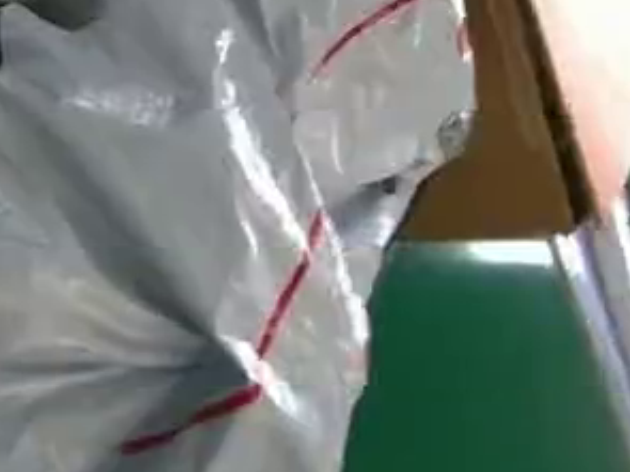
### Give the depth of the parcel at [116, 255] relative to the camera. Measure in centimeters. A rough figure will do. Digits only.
22

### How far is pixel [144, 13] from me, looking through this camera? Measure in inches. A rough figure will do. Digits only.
10

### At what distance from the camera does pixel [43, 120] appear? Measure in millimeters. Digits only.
224

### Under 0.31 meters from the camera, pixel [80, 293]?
Yes.

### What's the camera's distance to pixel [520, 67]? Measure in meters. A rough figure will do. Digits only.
0.48

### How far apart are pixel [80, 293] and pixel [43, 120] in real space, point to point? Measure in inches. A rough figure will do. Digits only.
2

